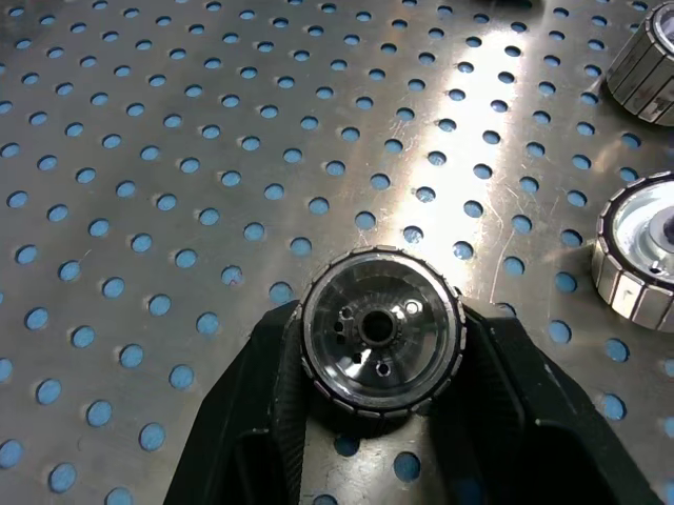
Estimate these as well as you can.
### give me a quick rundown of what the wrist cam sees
A black two-finger gripper is around a cylindrical part with a ridged rim and a dark hole in its center. Two similar silvery parts are at the right edge, both partly cut off. Everything is over a shiny perforated metal surface with a bright glare patch near the top.

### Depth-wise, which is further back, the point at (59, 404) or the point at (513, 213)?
the point at (513, 213)

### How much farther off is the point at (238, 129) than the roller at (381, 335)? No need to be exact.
about 4 centimeters

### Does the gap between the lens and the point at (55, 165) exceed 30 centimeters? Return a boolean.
false

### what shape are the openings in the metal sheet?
Round holes

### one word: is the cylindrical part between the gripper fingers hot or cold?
Unknown

